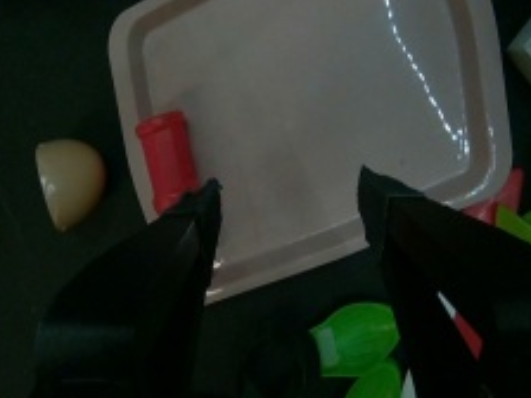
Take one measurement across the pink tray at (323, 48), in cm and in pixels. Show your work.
Actual size ≈ 22.2 cm
Opposite edges: (128, 163), (492, 14)
Size in pixels = √((492 - 128)² + (163 - 14)²) = 393 px
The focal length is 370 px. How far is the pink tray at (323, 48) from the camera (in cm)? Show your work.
Distance from the camera = focal length · actual size / size in pixels = 370 · 22.2 / 393 = 20.9 cm
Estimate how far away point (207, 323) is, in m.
0.24
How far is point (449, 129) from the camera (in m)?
0.22
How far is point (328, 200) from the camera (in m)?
0.23
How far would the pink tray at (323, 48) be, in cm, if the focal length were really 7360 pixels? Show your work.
Distance from the camera = focal length · actual size / size in pixels = 7360 · 22.2 / 393 = 415.8 cm
